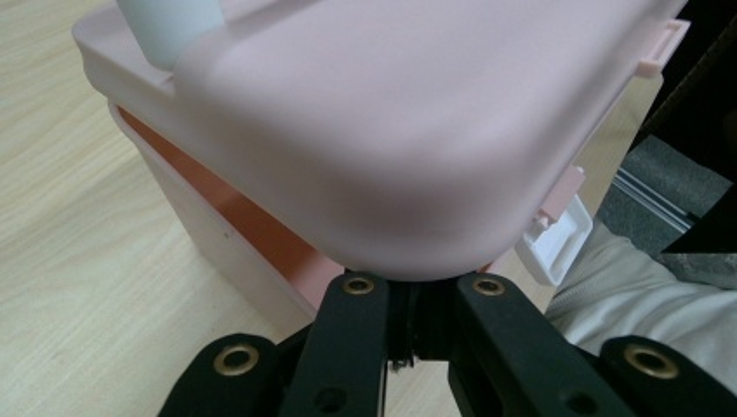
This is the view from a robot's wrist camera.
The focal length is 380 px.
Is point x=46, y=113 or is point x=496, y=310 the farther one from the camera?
point x=46, y=113
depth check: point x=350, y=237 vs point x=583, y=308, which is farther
point x=583, y=308
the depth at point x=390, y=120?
roughly 7 cm
